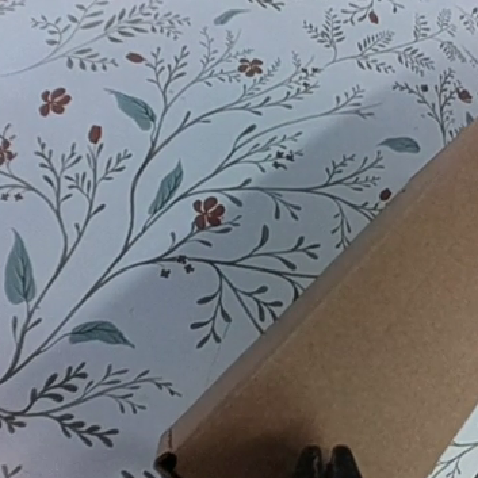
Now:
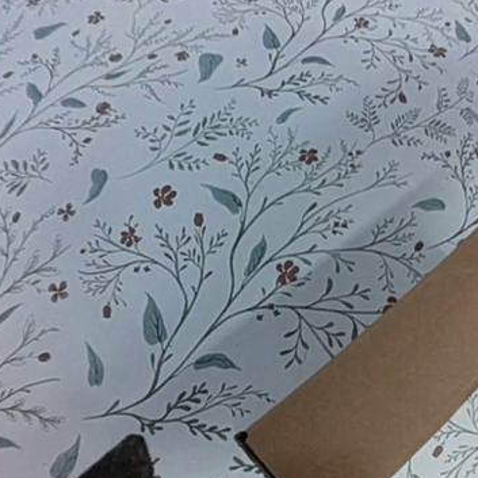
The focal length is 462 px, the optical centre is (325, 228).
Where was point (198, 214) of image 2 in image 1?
[95, 127]
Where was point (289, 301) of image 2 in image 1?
[207, 253]
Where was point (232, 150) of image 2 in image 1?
[151, 51]
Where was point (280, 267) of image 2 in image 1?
[199, 205]
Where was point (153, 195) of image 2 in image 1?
[41, 100]
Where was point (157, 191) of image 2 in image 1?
[47, 95]
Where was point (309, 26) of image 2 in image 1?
out of view
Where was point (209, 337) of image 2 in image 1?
[93, 298]
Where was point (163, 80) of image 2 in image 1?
out of view
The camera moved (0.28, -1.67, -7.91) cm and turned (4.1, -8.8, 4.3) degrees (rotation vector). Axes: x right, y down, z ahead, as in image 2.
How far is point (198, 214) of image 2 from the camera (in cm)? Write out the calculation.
Match in image 1: (95, 127)
Lens distortion: too large to triangulate
Depth by eye ≈ 29.2 cm
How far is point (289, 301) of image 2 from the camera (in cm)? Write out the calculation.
Match in image 1: (207, 253)
Lens distortion: small
With the camera's turn undone = (207, 253) rotated by (-4.1, 8.8, -4.3) degrees = (283, 291)
Shift in y = 291 − 301 = -10 px
Pixels from centre = 291 − 228 = 63 px
Depth = (focal length × move down − pixels from centre × move ahead) ÷ shift = (462 × (-1.67) − 63 × (-7.91)) ÷ (-10) = (-771.54 − (-498.33)) ÷ (-10) = -273.21 ÷ (-10) = 27.3 cm
